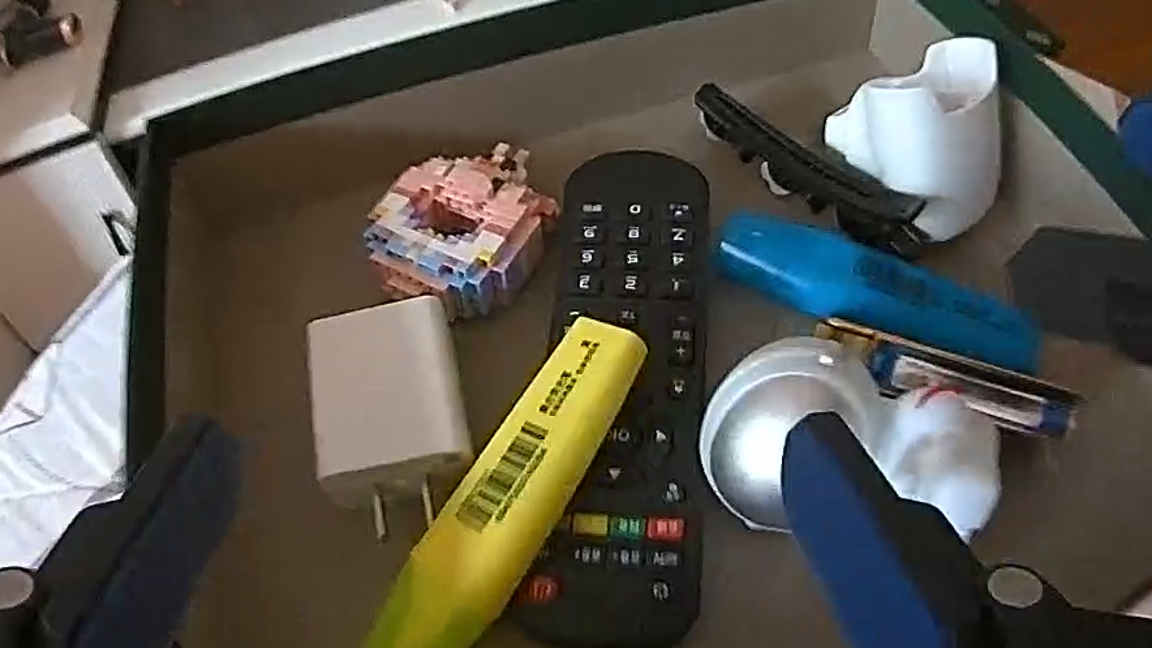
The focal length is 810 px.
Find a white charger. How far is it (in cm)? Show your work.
Pixel: (383, 406)
Edge pixels: (311, 432), (463, 406)
Size in the image = √((463 - 311)² + (432 - 406)²) = 154 px
Actual size ≈ 3.9 cm
Distance = focal length · actual size / size in the image = 810 · 3.9 / 154 = 20.5 cm
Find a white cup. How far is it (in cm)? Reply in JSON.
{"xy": [927, 129], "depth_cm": 20.4}
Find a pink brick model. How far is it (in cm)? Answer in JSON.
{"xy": [458, 222], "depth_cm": 23.8}
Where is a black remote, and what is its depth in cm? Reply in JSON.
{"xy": [627, 391], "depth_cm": 19.0}
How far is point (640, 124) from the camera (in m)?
0.287
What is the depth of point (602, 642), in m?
0.161
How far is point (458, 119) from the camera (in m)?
0.272
